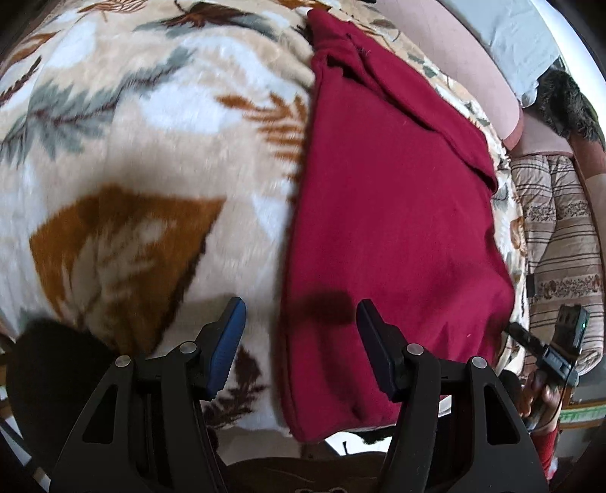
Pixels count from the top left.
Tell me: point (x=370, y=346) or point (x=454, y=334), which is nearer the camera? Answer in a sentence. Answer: The nearer one is point (x=370, y=346).
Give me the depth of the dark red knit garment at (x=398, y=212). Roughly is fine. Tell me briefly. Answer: Maybe 18 cm.
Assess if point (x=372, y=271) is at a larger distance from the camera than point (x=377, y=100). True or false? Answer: false
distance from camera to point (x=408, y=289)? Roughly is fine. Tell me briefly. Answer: 17 cm or so.
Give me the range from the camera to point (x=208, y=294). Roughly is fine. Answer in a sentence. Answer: I'd estimate 12 cm.
